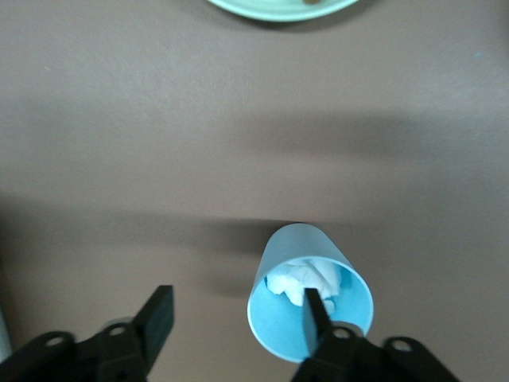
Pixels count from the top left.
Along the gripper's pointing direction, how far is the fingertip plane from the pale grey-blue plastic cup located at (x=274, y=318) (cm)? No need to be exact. 5
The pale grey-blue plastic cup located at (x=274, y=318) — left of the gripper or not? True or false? False.
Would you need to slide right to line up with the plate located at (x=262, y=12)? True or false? True.
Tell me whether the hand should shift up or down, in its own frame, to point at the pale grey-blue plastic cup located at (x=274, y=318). down
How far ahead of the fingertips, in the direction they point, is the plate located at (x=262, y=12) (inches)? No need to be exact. 2
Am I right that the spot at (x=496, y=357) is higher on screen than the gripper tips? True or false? False.
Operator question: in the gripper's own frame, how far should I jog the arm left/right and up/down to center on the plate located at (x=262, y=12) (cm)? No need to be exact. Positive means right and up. 1, 18
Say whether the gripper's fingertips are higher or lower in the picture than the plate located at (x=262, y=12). Lower.
